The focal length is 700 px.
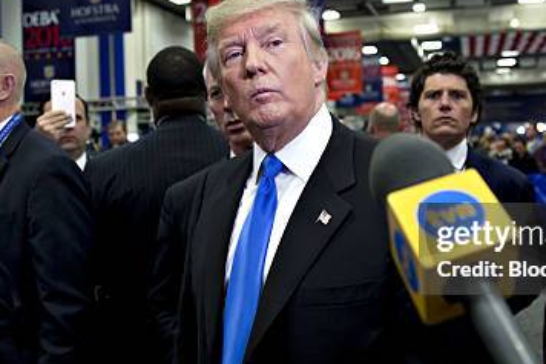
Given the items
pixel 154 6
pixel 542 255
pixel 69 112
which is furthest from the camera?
pixel 154 6

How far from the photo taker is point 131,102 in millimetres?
8915

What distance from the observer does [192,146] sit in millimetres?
3060

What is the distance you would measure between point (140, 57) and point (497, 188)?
13.0 metres

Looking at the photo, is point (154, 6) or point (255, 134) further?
point (154, 6)

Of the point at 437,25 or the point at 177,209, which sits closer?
the point at 177,209

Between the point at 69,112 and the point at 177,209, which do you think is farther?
the point at 69,112

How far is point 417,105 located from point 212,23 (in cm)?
202

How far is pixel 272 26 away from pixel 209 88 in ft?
4.56

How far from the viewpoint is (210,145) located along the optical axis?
123 inches

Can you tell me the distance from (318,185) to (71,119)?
248cm

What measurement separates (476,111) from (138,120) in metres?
6.77

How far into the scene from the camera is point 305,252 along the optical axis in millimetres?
1435

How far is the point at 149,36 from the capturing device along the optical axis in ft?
51.0

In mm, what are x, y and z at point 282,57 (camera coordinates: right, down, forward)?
(24, -297, 1660)

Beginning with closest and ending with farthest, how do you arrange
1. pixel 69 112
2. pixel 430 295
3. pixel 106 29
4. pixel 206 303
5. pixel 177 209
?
pixel 430 295 → pixel 206 303 → pixel 177 209 → pixel 69 112 → pixel 106 29

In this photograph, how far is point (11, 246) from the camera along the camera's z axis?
8.19 ft

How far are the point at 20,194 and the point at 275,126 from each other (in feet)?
4.20

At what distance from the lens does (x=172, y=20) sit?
17.0m

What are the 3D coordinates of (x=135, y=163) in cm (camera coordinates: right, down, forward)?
(-58, -8, 301)

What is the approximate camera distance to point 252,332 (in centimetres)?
144

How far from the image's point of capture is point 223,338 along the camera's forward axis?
5.15 feet

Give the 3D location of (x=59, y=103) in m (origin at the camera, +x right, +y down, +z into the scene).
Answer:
(-1.05, -0.39, 3.54)
